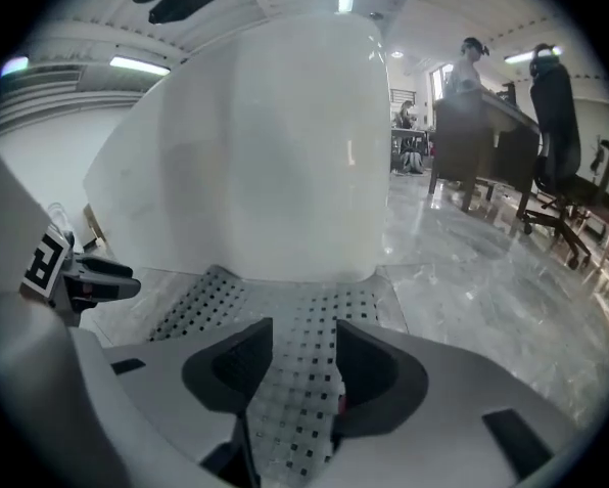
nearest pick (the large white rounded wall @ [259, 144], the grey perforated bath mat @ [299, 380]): the grey perforated bath mat
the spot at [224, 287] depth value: 37.4 centimetres
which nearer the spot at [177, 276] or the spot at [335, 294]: the spot at [335, 294]
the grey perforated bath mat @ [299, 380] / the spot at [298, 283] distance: 22.5 centimetres
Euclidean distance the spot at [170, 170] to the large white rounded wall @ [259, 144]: 26.4 centimetres
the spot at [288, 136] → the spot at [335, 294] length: 34.5 centimetres
